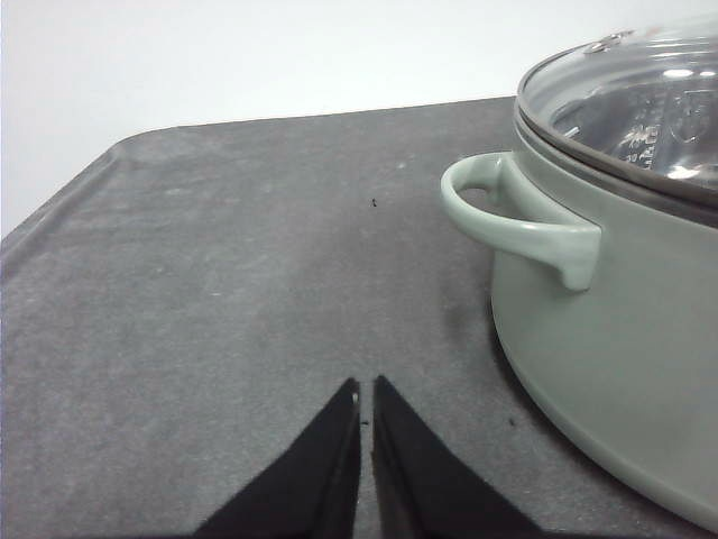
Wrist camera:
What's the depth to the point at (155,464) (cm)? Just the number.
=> 25.6
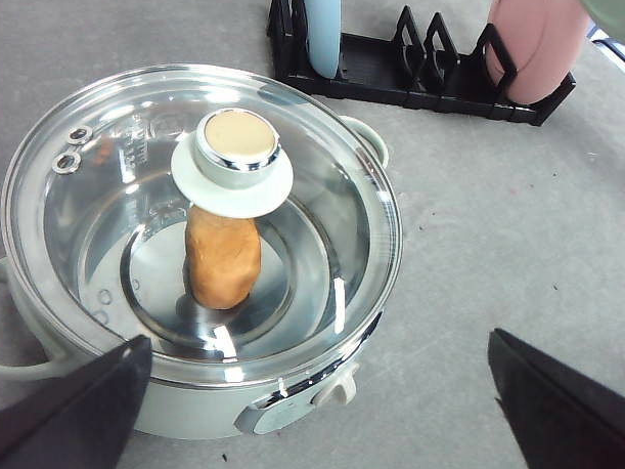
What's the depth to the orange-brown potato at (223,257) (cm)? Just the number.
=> 32.1
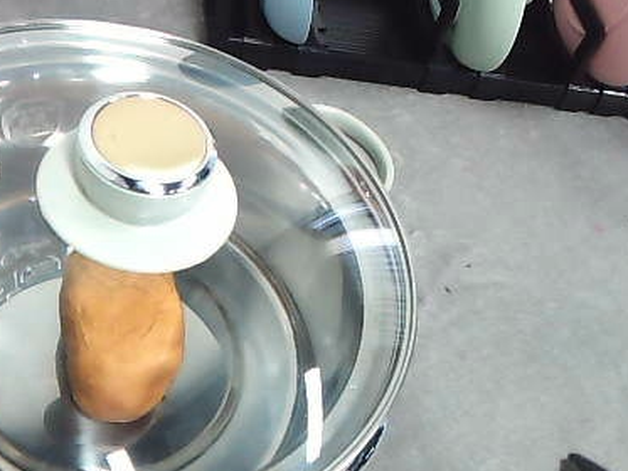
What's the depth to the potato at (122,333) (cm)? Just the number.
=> 31.5
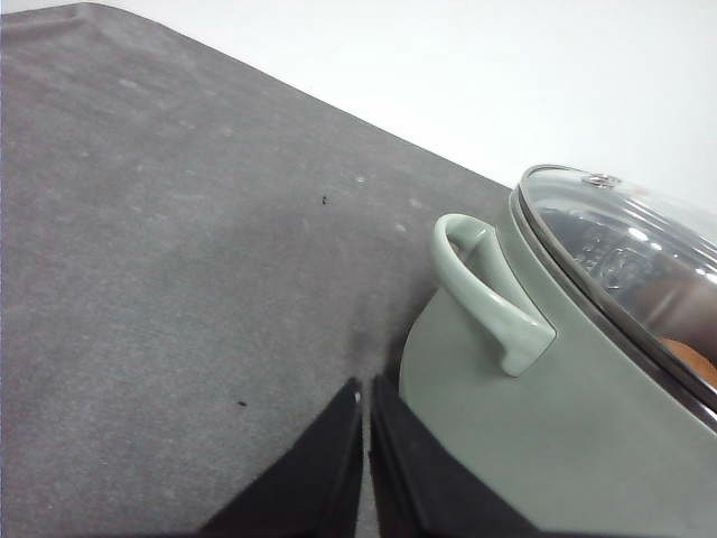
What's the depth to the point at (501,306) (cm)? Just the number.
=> 18.0
